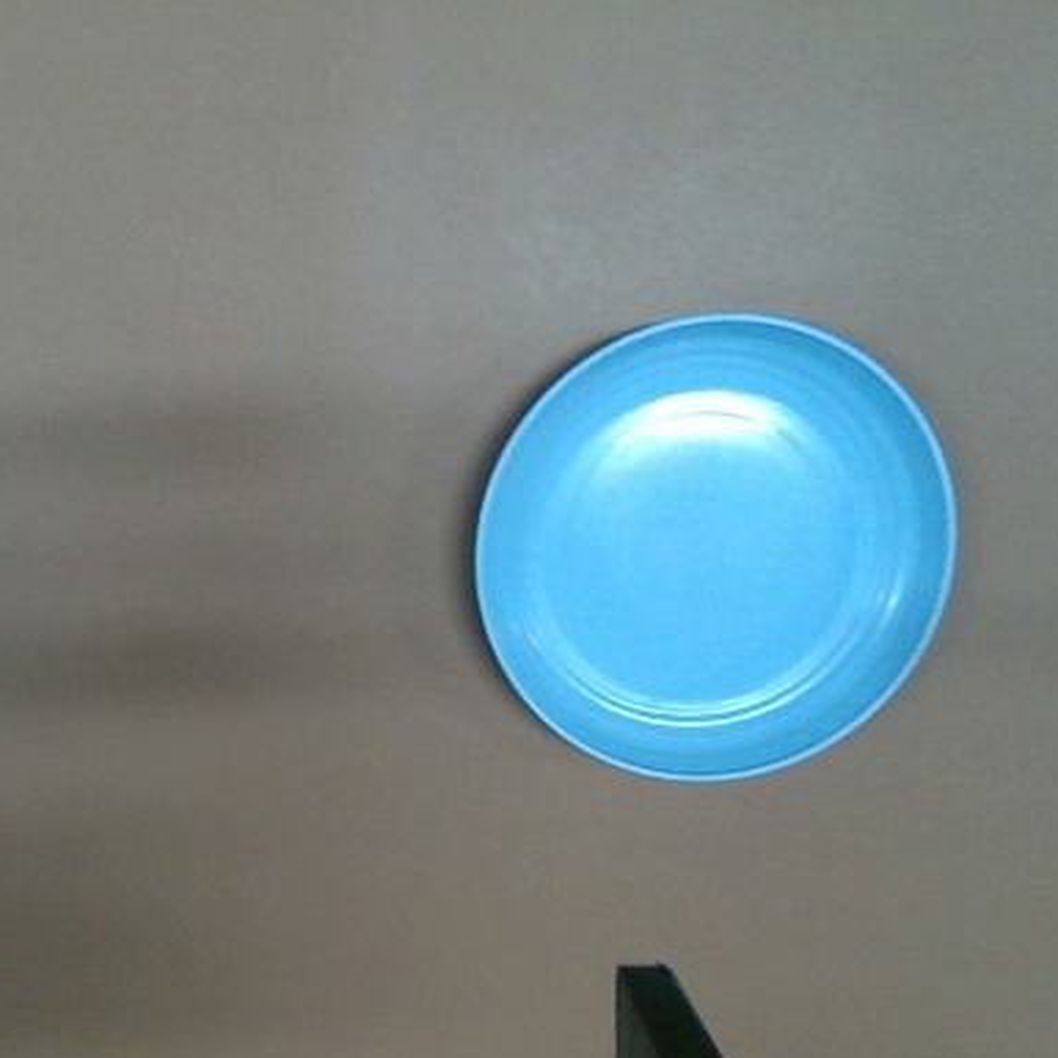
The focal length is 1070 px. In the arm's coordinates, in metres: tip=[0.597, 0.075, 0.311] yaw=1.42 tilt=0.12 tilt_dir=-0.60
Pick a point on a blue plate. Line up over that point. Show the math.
Blue plate: pixel (714, 560)
Where the gripper would land: (381, 569)
Gap right in the image: about 0.144 m
Gap up in the image: about 0.004 m
Image right, in the arm's axes = (cos(yaw), sin(yaw)) = (cos(1.42), sin(1.42)) = (0.150, 0.989)
Image up, in the arm's axes = (-sin(yaw), cos(yaw)) = (-0.989, 0.150)
Move = gap right * image right + gap up * image up = 0.144 * (0.150, 0.989) + 0.004 * (-0.989, 0.150) = (0.018, 0.143) m
Target = tip + move = (0.597, 0.075) + (0.018, 0.143) = (0.615, 0.218) m
Distance to move = sqrt(0.018^2 + 0.143^2) = 0.144 m
Lined up before the move (within 0.02 m)? 0.144 >= 0.02, so no
